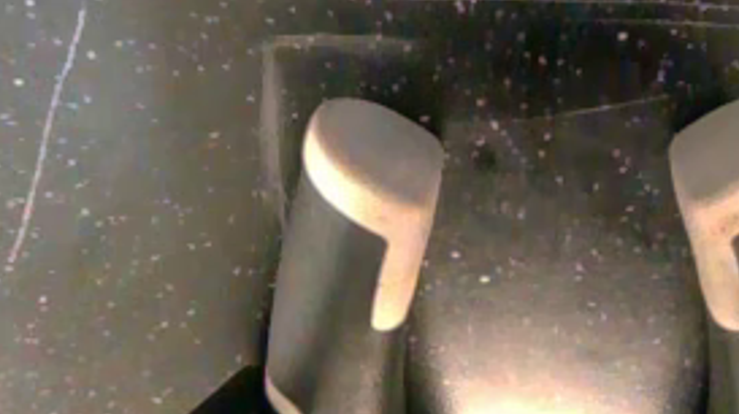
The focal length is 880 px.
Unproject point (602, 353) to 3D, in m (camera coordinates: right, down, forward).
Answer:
(0.025, 0.016, 0.094)

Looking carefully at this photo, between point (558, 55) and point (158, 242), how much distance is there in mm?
45

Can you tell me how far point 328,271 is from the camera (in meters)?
0.08

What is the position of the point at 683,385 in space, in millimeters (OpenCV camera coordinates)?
(35, 20, 95)

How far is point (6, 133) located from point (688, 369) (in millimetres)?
74

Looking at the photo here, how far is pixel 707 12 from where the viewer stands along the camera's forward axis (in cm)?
7.6

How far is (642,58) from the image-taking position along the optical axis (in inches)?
3.12

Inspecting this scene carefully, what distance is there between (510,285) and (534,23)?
2.8cm

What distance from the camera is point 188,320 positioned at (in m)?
0.10

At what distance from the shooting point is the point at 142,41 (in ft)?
0.28

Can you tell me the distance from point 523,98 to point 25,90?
1.88 inches

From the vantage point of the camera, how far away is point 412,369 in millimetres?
99

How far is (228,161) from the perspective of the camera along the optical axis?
9.1cm

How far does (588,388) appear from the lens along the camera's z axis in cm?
9.7

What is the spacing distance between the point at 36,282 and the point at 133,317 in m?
0.01

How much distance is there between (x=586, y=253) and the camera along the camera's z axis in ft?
0.29

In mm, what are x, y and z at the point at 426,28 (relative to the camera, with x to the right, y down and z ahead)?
(5, -17, 81)
